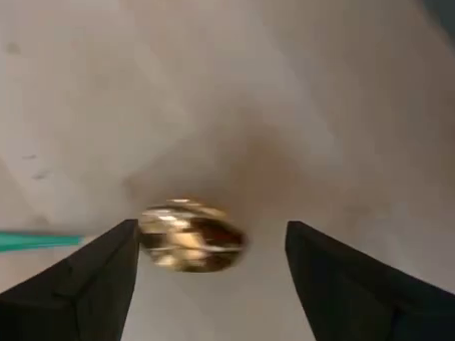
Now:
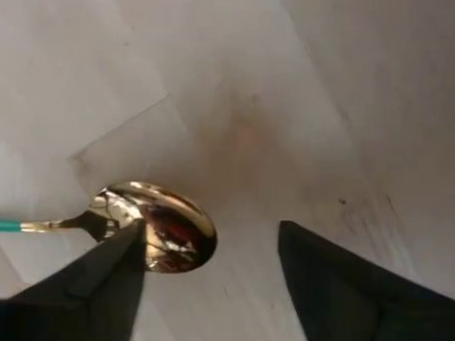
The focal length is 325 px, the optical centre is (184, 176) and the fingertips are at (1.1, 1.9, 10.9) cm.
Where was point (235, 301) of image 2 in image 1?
[265, 295]
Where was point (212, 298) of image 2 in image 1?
[245, 293]
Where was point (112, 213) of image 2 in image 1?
[159, 226]
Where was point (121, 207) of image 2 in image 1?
[167, 221]
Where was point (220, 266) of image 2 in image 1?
[252, 264]
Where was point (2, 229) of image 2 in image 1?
[64, 243]
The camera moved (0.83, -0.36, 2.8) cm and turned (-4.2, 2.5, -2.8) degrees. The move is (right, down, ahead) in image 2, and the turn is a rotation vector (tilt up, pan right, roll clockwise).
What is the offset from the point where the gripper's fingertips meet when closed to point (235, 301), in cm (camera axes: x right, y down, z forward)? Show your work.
Match in image 1: (265, 295)
Lens distortion: small
Corrected for the turn = (265, 295) rotated by (4.2, -2.5, 2.8) degrees = (243, 271)
Disparity in y = 271 - 301 = -30 px
Pixels from centre = 271 - 176 = 95 px
Depth = (focal length * move down - pixels from centre * move ahead) / disparity = (325 * (-0.36) - 95 * 2.8) / (-30) = (-117 - 266) / (-30) = -383 / (-30) = 12.8 cm
Right of the camera = (x - centre x) * depth / focal length = (235 - 184) * 12.8 / 325 = 2.0 cm
Down from the camera = (y - centre y) * depth / focal length = (301 - 176) * 12.8 / 325 = 4.9 cm
From the fingertips = (right, down, depth) - fingertips = (2.0, 4.9, 12.8) - (1.1, 1.9, 10.9) = (0.9, 3.0, 1.9) cm
Would closing now pinch that exact spot? no
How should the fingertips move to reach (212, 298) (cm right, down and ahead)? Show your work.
Match in image 1: (245, 293)
Lens distortion: small
Corrected for the turn = (245, 293) rotated by (4.2, -2.5, 2.8) degrees = (224, 268)
Disparity in y = 268 - 298 = -30 px
Pixels from centre = 268 - 176 = 92 px
Depth = (focal length * move down - pixels from centre * move ahead) / disparity = (325 * (-0.36) - 92 * 2.8) / (-30) = (-117 - 257.6) / (-30) = -374.6 / (-30) = 12.5 cm
Right of the camera = (x - centre x) * depth / focal length = (212 - 184) * 12.5 / 325 = 1.1 cm
Down from the camera = (y - centre y) * depth / focal length = (298 - 176) * 12.5 / 325 = 4.7 cm
From the fingertips = (right, down, depth) - fingertips = (1.1, 4.7, 12.5) - (1.1, 1.9, 10.9) = (0.0, 2.8, 1.6) cm
Would closing now pinch that exact spot? no
